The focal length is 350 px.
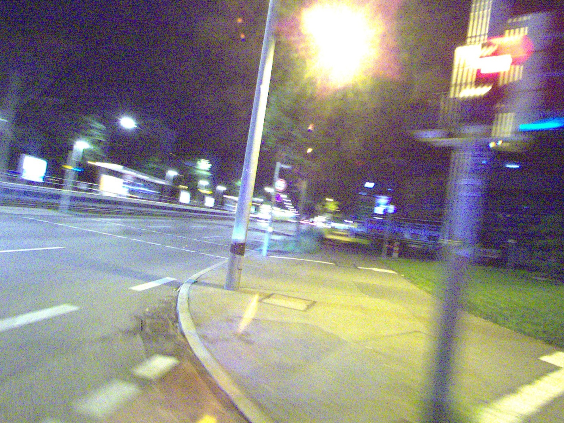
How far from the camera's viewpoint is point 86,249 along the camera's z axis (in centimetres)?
942

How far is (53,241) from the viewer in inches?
378

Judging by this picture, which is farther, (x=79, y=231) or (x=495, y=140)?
(x=79, y=231)

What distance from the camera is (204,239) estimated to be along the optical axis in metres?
17.9

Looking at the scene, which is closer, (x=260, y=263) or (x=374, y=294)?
(x=374, y=294)

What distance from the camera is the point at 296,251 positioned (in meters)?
17.0

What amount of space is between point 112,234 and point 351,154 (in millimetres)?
12778

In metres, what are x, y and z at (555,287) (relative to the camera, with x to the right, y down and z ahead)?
(8.33, 2.25, 10.66)

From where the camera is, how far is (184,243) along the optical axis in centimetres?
1462

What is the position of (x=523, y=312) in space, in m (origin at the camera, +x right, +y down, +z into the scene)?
(5.18, 2.09, 7.47)

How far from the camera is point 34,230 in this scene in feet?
36.6

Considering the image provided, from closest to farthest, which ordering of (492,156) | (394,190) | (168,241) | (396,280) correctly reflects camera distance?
(492,156), (396,280), (168,241), (394,190)

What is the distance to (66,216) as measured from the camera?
55.2 ft

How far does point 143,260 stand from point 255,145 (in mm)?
4655

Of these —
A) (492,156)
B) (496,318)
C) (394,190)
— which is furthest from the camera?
(394,190)

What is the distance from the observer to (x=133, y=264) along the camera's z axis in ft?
27.5

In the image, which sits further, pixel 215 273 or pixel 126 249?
pixel 126 249

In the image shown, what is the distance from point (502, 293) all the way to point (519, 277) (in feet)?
17.4

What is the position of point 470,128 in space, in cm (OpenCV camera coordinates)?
(130, -55, 244)

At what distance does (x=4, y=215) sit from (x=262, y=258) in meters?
10.1

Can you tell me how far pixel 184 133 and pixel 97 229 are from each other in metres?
64.0

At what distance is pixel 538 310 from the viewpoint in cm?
762

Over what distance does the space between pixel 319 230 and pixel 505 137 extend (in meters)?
33.8
